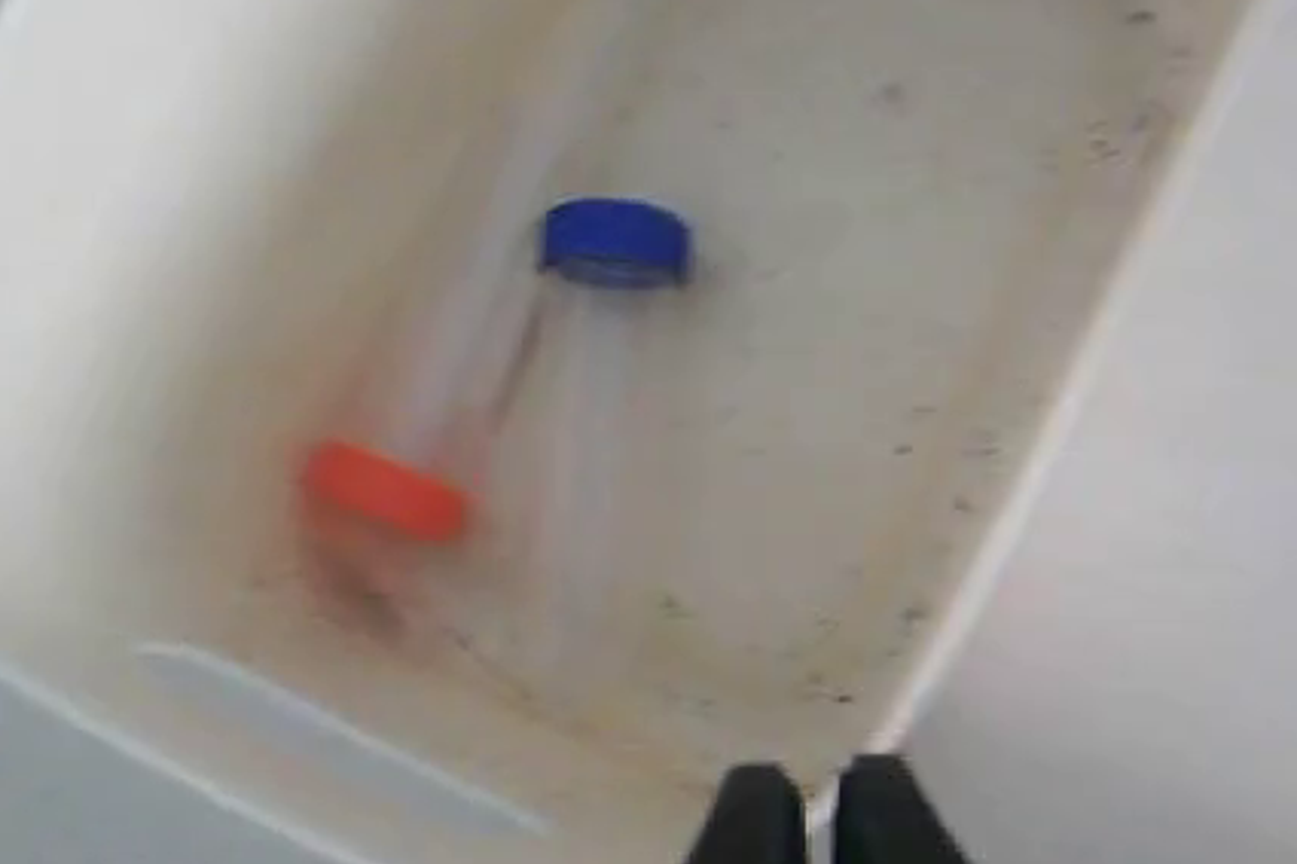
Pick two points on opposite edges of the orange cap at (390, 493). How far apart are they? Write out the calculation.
Actual size ≈ 3.8 cm
Edges: (307, 458), (464, 525)
Apparent size = √((464 − 307)² + (525 − 458)²) = 171 px
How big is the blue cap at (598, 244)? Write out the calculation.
Actual size ≈ 3.4 cm
Edges: (541, 244), (691, 244)
Apparent size = 691 − 541 = 150 px
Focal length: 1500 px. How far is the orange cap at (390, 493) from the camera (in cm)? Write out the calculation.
Depth = focal length × actual size ÷ apparent size = 1500 × 3.8 ÷ 171 = 33.3 cm
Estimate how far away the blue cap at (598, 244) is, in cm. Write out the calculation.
Depth = focal length × actual size ÷ apparent size = 1500 × 3.4 ÷ 150 = 34.0 cm
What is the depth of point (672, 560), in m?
0.342
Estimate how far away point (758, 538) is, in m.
0.340
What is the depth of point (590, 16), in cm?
36.9
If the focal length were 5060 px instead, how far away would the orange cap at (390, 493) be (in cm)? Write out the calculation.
Depth = focal length × actual size ÷ apparent size = 5060 × 3.8 ÷ 171 = 112.4 cm
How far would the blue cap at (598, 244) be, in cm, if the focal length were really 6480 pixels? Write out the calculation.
Depth = focal length × actual size ÷ apparent size = 6480 × 3.4 ÷ 150 = 146.9 cm
